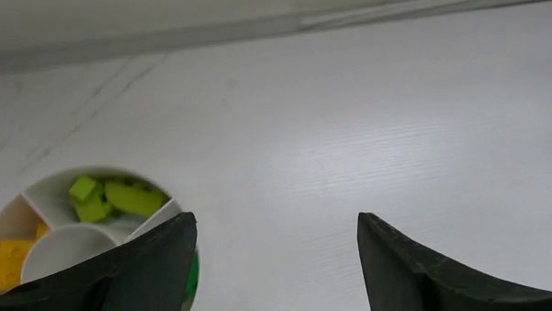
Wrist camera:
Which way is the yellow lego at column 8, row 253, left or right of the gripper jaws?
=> left
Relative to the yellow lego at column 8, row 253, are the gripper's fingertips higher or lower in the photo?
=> higher
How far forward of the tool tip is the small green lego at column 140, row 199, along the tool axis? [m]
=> 0.087 meters
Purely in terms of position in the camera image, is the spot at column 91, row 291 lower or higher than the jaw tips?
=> lower
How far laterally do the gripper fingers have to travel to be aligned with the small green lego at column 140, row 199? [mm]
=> 112 millimeters left
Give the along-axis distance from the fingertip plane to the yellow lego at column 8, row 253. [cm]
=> 2.7 centimeters
